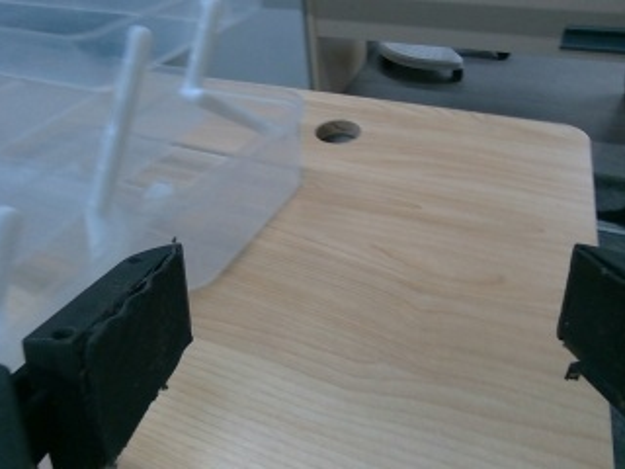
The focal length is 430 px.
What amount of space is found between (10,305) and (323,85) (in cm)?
137.7

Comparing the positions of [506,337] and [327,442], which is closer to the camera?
[327,442]

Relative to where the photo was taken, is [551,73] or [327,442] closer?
[327,442]

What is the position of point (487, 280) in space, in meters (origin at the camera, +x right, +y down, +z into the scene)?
(0.123, 0.032, 0.292)

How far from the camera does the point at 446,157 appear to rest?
0.407 metres

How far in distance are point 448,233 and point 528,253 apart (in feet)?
0.197

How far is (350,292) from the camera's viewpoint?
29.5cm

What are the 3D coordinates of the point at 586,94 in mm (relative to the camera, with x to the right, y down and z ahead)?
(1135, -578, 1682)

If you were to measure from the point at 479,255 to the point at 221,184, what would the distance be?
7.55 inches

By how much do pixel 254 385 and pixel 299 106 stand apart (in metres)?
0.219

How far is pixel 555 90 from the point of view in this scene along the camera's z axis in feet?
5.643

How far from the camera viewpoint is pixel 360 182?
0.388m

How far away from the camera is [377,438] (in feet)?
0.727

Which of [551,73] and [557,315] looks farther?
[551,73]

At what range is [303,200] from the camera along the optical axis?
1.231 feet

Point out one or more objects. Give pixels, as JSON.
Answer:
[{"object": "clear box", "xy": [69, 147]}]

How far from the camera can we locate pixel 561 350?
0.813 feet

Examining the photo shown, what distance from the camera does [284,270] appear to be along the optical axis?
316mm
